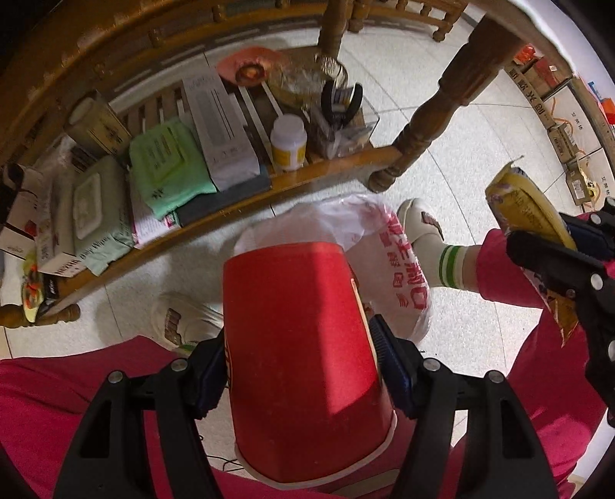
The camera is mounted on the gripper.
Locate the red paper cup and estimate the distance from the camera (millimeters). (300,352), 68 mm
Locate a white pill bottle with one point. (288,141)
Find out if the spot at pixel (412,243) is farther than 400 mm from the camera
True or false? true
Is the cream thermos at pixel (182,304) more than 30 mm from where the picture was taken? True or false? not in view
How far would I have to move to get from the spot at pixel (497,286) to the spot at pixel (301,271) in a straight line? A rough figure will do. 346 mm
